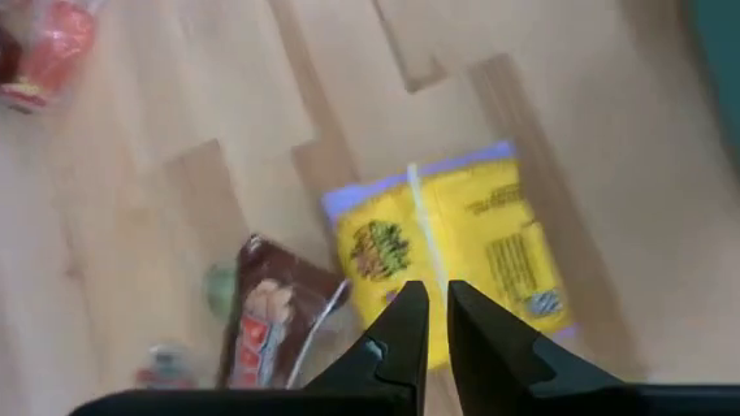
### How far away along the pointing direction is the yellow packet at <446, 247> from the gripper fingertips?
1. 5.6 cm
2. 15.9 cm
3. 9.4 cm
1

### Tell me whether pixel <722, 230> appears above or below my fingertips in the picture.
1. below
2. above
2

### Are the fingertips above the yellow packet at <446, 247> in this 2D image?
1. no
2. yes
1

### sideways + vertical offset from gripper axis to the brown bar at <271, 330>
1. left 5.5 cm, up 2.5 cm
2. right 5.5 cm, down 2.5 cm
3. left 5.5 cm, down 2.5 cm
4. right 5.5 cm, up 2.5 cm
3

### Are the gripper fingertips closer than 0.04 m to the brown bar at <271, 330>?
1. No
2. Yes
1

